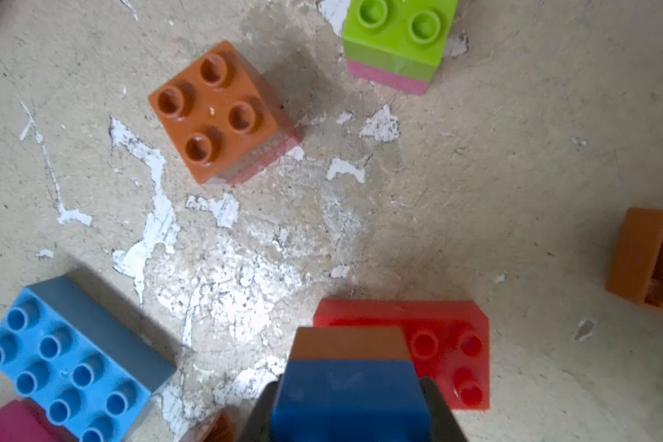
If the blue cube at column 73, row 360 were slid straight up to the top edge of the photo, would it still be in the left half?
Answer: Yes.
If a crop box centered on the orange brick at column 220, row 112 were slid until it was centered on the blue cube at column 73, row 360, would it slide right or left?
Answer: Left.
